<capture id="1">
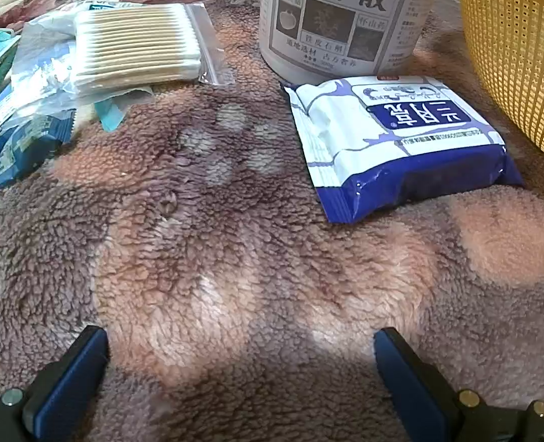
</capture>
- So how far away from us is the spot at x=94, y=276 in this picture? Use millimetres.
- roughly 95 mm
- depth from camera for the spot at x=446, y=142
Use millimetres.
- roughly 126 mm
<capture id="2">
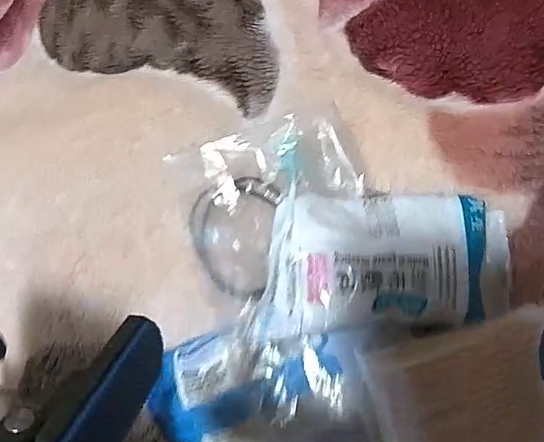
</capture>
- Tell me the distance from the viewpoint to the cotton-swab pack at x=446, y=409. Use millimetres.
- roughly 136 mm
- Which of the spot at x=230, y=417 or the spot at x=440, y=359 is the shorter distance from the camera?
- the spot at x=440, y=359
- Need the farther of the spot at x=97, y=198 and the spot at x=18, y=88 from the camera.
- the spot at x=18, y=88
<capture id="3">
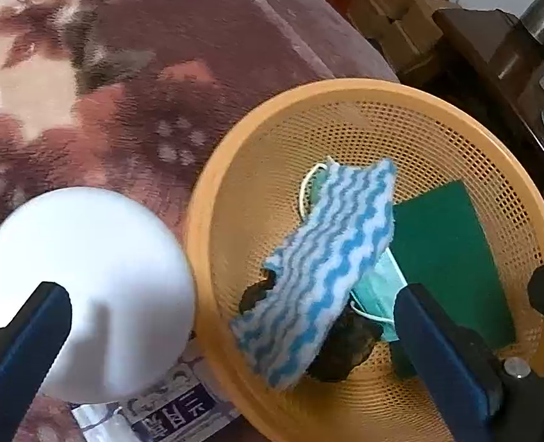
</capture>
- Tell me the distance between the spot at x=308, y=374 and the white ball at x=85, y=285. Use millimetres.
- roughly 183 mm
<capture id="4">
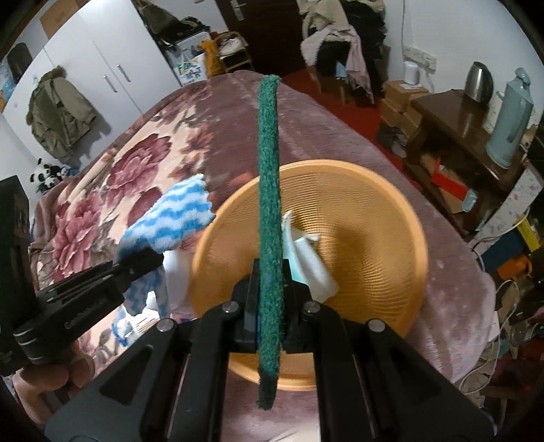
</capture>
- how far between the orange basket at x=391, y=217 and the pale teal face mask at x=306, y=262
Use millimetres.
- roughly 116 mm
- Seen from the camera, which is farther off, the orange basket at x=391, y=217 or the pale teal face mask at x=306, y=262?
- the pale teal face mask
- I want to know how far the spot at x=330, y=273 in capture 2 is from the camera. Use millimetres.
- roughly 150 mm
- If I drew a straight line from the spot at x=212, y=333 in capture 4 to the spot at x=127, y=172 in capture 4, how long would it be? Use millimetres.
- roughly 896 mm
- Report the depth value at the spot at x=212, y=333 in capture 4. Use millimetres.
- roughly 64 mm
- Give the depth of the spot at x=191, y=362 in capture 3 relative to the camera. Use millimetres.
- roughly 264 mm
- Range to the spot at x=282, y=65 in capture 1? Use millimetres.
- roughly 171 mm
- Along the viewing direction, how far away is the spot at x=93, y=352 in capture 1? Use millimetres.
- roughly 78 mm
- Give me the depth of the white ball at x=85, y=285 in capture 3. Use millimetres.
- roughly 150 mm
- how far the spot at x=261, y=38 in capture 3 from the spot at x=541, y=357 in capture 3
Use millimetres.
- roughly 412 mm
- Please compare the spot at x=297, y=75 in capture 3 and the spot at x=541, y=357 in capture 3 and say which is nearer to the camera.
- the spot at x=541, y=357 in capture 3
